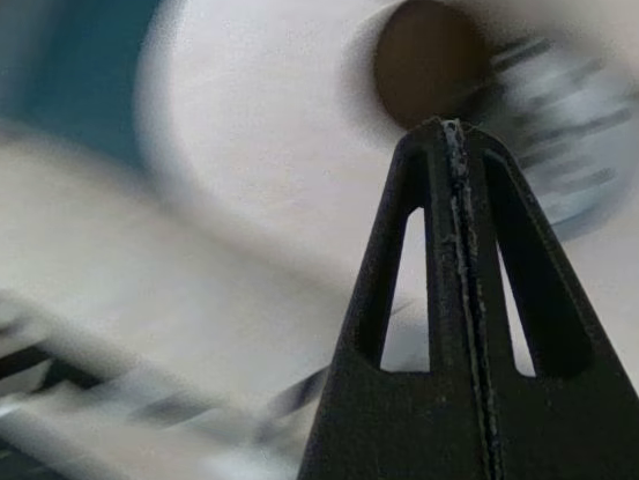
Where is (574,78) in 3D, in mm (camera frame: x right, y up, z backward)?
(147, 93, -415)

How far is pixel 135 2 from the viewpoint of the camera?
1.125 metres

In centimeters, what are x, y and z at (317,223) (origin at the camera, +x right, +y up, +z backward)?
(-0.2, 1.2, -53.2)

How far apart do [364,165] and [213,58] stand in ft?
0.582

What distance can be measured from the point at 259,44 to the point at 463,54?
0.271 metres

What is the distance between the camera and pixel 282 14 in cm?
58.6

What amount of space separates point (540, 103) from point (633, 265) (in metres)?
0.110

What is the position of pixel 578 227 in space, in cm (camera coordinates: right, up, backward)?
(15.3, 0.8, -43.2)

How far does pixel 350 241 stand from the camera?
51.9 centimetres

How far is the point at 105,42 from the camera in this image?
3.750 ft

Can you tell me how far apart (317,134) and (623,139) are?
0.216 metres

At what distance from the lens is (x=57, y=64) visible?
1186 millimetres

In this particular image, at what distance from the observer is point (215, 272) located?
1.637m

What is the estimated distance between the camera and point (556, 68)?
16.53 inches

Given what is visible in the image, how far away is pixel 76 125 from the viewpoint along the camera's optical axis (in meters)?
1.134

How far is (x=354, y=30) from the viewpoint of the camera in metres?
0.550
